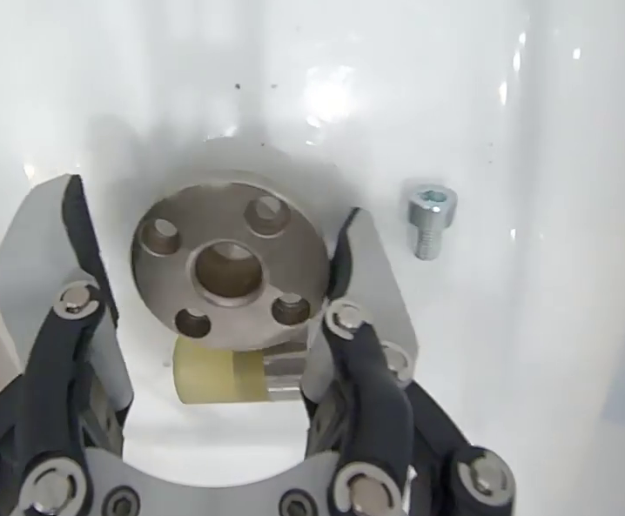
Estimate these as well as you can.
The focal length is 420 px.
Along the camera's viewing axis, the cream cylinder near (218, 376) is 141 millimeters out.
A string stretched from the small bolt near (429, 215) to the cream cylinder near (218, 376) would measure 83 millimeters.
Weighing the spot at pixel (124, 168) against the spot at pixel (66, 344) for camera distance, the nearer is the spot at pixel (66, 344).
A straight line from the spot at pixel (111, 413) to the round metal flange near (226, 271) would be 50 millimeters long.
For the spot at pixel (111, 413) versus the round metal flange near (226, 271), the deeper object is the round metal flange near (226, 271).
